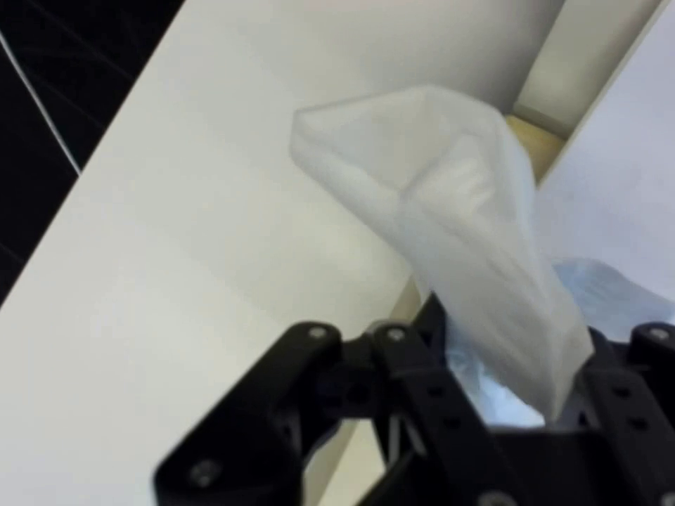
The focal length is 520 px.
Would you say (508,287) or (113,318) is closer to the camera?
(508,287)

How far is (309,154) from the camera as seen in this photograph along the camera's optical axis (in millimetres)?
152

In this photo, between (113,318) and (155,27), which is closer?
(113,318)

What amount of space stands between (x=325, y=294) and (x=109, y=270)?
3.58 inches

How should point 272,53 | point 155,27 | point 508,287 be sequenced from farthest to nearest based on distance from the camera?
1. point 155,27
2. point 272,53
3. point 508,287

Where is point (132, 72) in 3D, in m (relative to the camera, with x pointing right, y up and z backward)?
(-0.389, 0.345, -1.006)

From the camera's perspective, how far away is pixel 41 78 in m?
1.02

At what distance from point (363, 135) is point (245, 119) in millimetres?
77

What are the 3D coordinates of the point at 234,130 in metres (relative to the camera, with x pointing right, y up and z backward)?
(-0.041, 0.049, -0.209)

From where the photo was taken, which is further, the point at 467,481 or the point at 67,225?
the point at 67,225

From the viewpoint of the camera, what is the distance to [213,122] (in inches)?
8.26

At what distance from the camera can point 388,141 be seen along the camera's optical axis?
0.482ft

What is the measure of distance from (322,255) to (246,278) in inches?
1.27

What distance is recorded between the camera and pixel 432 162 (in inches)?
5.56

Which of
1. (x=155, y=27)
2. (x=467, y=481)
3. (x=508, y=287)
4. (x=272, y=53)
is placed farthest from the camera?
(x=155, y=27)

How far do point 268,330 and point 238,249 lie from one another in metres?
0.04

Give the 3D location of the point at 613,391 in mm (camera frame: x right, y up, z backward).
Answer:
(52, -26, -95)

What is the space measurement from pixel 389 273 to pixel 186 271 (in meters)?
0.08

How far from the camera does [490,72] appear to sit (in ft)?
0.65

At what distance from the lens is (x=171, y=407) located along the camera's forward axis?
21.7 centimetres

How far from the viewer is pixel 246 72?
206 mm

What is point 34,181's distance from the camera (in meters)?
1.03
